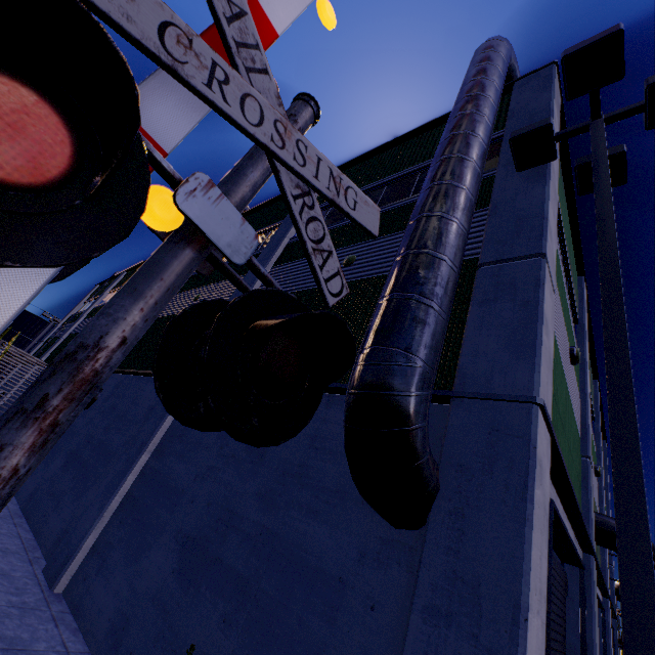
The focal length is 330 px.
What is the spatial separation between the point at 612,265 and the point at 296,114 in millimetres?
3709

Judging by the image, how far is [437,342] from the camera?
12.9 feet

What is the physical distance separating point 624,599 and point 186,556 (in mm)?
5741

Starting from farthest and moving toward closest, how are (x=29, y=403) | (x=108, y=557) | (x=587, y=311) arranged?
(x=587, y=311) > (x=108, y=557) > (x=29, y=403)

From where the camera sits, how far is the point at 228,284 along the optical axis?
12.6m

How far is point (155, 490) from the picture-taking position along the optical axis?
7004mm

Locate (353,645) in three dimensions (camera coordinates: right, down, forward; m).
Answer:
(0.27, 3.33, 3.43)

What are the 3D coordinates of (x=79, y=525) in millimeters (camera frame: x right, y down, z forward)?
(-5607, 4474, 7398)

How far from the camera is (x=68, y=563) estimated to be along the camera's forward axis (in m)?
6.74

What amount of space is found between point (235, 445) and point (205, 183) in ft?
19.5

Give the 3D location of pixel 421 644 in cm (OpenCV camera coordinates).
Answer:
(85, 289, 299)

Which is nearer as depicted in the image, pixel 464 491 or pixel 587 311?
pixel 464 491

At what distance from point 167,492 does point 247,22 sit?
7636 mm

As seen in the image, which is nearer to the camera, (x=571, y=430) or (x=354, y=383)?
(x=354, y=383)

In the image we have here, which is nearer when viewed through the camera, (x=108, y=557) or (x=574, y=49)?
(x=574, y=49)

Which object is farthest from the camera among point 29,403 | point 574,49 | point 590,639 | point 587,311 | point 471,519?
point 587,311

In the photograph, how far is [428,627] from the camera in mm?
3031

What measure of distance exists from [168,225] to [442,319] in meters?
3.42

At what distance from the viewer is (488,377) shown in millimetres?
4227

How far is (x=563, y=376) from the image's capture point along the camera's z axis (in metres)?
7.55

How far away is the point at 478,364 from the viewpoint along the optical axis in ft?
14.5

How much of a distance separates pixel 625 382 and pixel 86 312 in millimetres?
33163

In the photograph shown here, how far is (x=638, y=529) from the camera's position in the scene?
7.47ft
